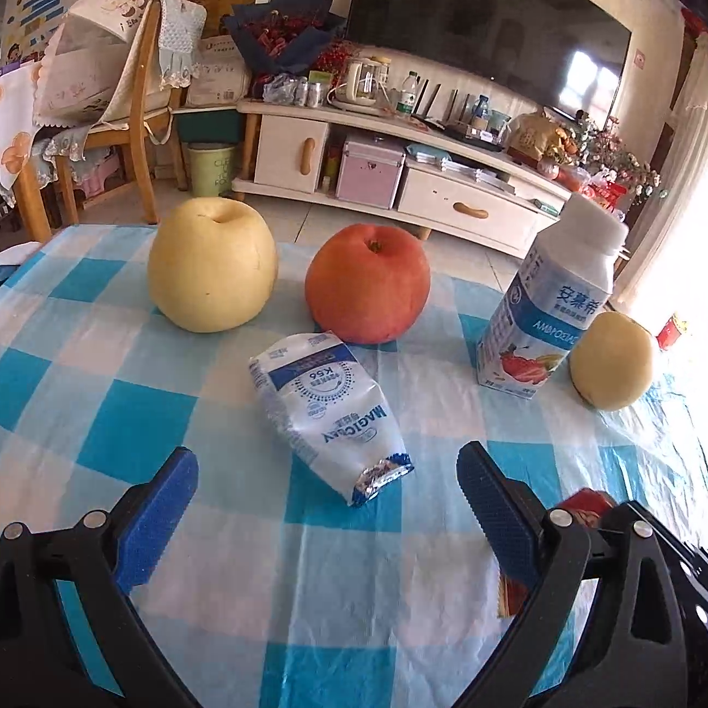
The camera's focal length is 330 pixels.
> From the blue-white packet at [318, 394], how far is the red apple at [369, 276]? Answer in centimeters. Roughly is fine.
7 cm
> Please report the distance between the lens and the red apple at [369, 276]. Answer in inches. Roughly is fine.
7 in
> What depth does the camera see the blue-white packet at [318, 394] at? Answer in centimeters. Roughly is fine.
16 cm
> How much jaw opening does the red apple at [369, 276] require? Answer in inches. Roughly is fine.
3 in
